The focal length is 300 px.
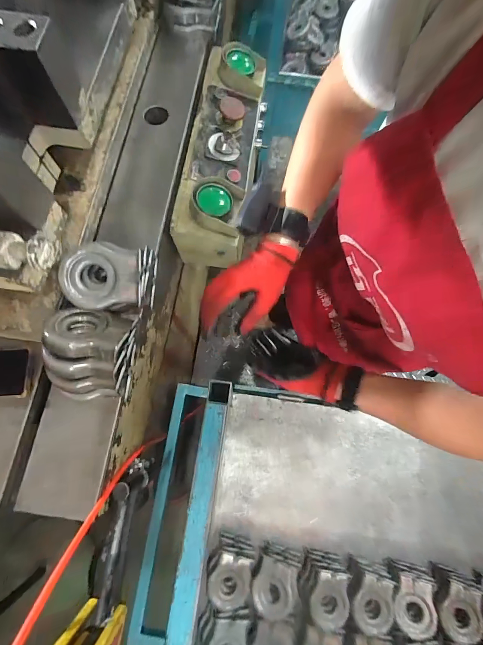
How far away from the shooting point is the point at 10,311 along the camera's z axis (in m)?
0.472

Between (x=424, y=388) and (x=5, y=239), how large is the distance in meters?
0.549

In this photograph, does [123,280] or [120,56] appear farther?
[120,56]

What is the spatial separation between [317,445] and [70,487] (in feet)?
2.090

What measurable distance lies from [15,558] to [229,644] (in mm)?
1306

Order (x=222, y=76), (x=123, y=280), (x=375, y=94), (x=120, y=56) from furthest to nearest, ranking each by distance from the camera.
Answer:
(x=222, y=76) → (x=120, y=56) → (x=123, y=280) → (x=375, y=94)

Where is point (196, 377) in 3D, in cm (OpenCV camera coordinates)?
(-18.4, 22.4, 122.9)

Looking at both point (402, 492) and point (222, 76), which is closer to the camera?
point (222, 76)

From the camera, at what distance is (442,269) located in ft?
0.752

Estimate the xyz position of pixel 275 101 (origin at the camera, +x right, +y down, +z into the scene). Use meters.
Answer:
(0.112, -0.735, 1.006)

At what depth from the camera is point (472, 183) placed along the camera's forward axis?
7.49 inches

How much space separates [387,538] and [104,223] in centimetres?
101.0

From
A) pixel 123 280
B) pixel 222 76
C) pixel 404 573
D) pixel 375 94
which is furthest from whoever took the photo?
pixel 404 573

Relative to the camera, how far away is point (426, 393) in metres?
0.375

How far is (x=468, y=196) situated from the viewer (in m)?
0.195

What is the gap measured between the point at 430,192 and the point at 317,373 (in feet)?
0.974

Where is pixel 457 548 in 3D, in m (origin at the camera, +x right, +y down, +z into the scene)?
(0.564, 0.589, 0.789)

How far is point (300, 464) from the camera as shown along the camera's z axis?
848 mm

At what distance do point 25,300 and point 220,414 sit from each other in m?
0.364

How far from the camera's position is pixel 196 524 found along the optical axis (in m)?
0.472

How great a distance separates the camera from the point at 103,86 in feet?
1.658

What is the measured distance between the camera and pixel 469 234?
20.3 cm

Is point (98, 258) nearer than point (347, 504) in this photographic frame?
Yes
